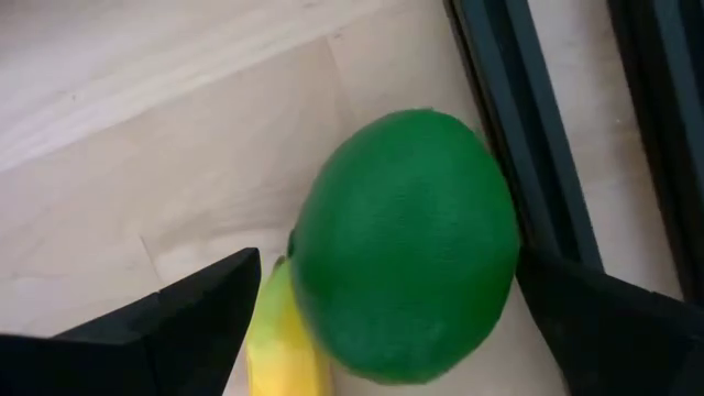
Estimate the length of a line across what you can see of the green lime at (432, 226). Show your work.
True span: about 6.7 cm
Edge pixels: (311, 322), (501, 173)
Span in the image = sqrt((501 - 311)^2 + (322 - 173)^2) = 241 px
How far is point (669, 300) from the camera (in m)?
0.069
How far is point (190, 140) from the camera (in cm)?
14.5
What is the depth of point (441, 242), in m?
0.088
